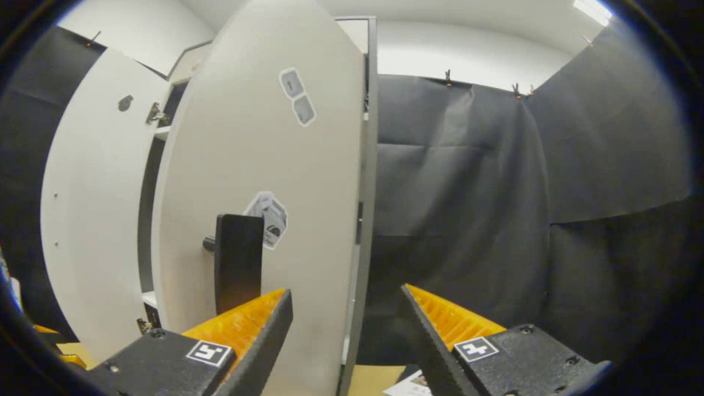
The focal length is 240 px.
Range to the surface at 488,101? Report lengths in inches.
Approximately 33.9 in.
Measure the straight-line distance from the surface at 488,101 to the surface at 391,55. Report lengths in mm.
Close to 544 mm.
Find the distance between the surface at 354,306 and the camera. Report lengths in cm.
The surface at 354,306 sits about 30.2 cm away.
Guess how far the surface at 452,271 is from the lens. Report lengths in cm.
Depth: 78.9 cm.
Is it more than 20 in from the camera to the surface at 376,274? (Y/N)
Y
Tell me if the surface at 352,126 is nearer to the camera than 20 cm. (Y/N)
N
